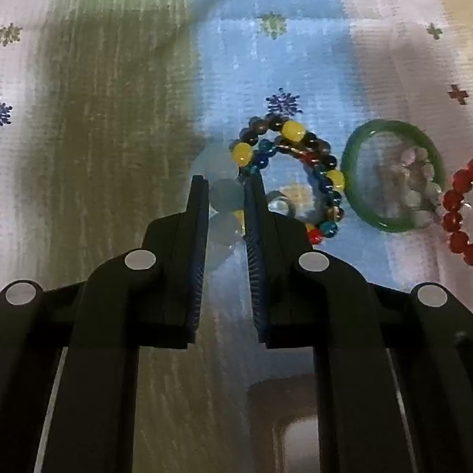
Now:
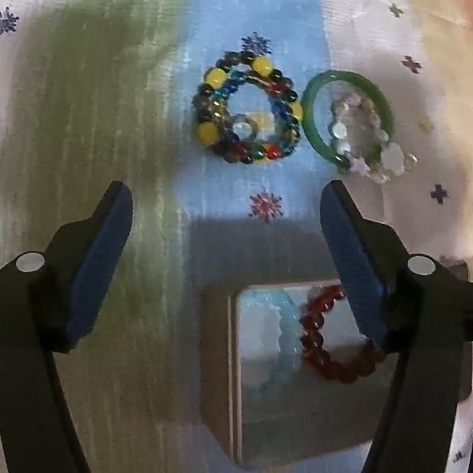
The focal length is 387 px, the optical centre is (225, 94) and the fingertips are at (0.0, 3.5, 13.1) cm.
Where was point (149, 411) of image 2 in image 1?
out of view
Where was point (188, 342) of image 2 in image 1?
[240, 446]
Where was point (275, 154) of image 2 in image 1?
[317, 238]
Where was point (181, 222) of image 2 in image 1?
[219, 324]
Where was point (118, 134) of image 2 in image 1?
[138, 240]
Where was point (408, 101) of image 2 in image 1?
[459, 141]
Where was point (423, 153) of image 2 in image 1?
out of view
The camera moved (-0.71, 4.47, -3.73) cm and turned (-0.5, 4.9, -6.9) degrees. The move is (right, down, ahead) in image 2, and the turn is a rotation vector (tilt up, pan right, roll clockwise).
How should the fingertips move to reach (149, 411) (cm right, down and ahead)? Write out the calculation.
Same point in image 1: out of view, so can't triangulate
Depth by eye ≈ 15.8 cm
Right of the camera ≈ -4.2 cm
Down from the camera ≈ 17.5 cm
Offset = (right, down, depth) − fingertips = (-4.2, 17.5, 15.8) − (0.0, 3.5, 13.1) = (-4.2, 14.0, 2.7) cm
Between the fingers? no
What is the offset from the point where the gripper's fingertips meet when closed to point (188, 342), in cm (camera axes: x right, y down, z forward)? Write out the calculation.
Same point in image 1: (240, 446)
Lens distortion: too large to triangulate
Depth by eye ≈ 18.6 cm
Right of the camera ≈ -2.1 cm
Down from the camera ≈ 14.0 cm
Offset = (right, down, depth) − fingertips = (-2.1, 14.0, 18.6) − (0.0, 3.5, 13.1) = (-2.1, 10.5, 5.5) cm
Between the fingers? no
